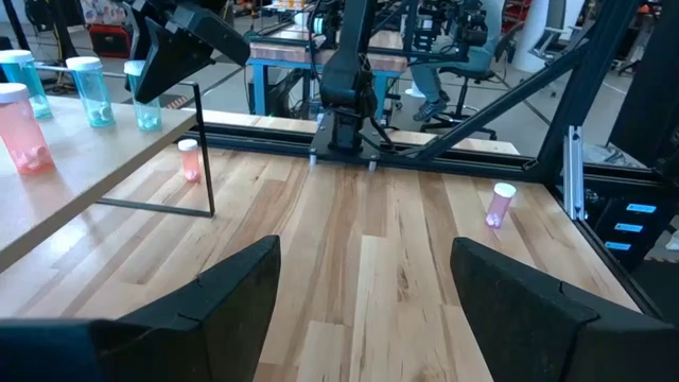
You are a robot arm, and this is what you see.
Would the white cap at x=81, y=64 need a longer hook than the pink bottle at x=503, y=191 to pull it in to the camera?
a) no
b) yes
a
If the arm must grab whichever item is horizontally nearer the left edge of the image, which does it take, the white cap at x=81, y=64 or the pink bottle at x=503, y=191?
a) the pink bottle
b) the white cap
b
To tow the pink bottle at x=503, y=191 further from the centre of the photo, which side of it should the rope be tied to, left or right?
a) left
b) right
b
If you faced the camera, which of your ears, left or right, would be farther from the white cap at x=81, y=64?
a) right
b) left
b
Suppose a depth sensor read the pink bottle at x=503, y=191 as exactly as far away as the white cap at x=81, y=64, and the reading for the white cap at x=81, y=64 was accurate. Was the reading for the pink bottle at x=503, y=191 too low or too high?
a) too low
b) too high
a
